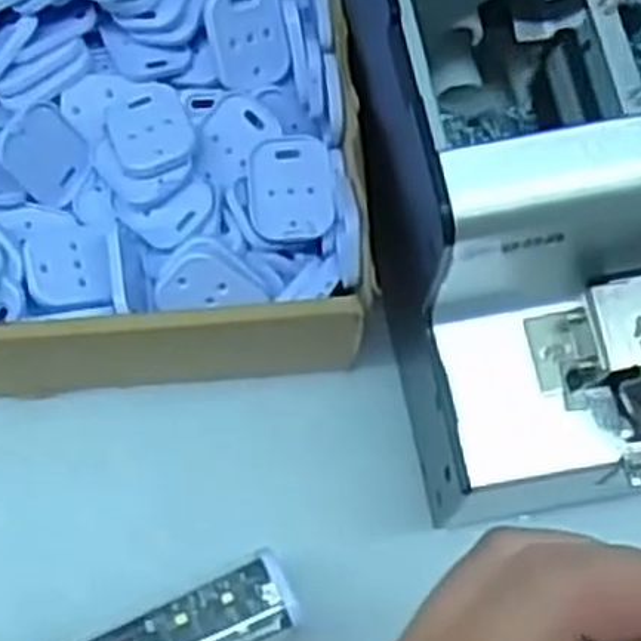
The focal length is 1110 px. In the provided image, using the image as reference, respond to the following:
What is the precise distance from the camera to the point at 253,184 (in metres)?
0.40

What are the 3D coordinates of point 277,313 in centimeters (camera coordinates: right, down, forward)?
(-1.5, -0.3, 37.8)

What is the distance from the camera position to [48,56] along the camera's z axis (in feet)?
1.38

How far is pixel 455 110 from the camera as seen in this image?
1.328ft

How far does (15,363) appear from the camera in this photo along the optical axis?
38.0cm

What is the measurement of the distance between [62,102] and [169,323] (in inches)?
4.22

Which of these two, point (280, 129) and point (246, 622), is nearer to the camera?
point (246, 622)

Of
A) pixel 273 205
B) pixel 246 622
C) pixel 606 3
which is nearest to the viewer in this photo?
pixel 606 3

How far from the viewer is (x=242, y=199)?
394mm

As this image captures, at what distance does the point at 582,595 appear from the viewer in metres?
0.23

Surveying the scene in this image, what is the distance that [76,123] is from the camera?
0.42 meters

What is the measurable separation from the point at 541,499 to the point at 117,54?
22.9cm

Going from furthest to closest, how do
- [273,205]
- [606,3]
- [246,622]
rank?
[273,205], [246,622], [606,3]

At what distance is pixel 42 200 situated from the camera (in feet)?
1.34

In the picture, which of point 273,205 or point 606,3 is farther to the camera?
point 273,205

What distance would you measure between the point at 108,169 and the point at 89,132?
0.02 metres

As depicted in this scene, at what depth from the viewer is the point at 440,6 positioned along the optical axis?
0.35m

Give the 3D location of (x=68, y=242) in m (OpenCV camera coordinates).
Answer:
(-0.091, -0.028, 0.396)

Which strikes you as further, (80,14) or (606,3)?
(80,14)

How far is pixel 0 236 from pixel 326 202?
0.12 meters

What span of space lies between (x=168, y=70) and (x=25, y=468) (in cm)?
16.1

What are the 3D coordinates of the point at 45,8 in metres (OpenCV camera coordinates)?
(-0.104, -0.119, 0.417)

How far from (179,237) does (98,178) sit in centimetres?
4.3
